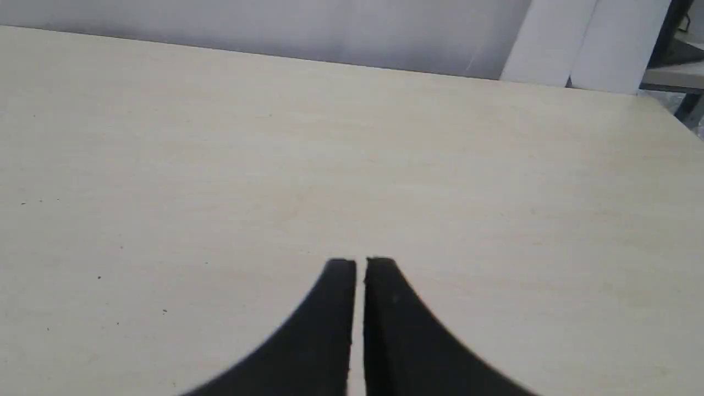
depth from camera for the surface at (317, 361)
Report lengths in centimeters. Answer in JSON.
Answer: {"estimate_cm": 7.1}
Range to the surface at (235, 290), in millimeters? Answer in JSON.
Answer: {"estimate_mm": 335}
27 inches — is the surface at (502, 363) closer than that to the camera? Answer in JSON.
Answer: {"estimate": true}
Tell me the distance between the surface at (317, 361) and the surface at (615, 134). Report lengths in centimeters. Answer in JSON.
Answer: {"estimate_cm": 66.9}
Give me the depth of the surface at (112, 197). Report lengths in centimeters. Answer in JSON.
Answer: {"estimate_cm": 39.5}
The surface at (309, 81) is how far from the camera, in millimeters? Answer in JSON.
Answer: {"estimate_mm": 634}
